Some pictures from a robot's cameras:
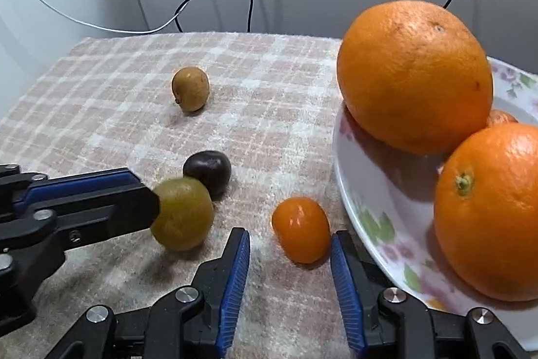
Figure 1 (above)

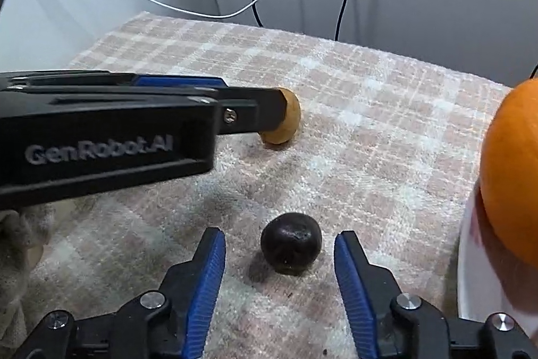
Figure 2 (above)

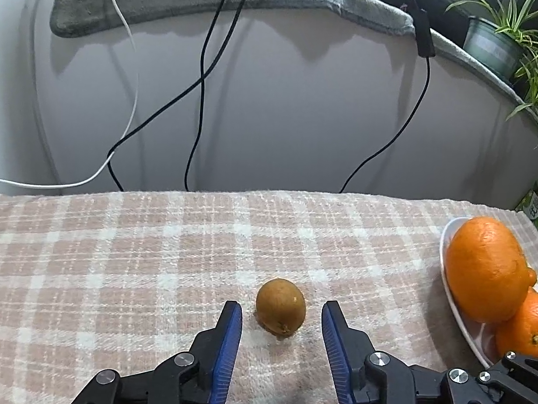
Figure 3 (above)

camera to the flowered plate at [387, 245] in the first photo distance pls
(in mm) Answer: about 99 millimeters
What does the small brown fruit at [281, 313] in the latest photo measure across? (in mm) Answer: about 29 millimeters
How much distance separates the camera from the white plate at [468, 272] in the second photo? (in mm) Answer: about 91 millimeters
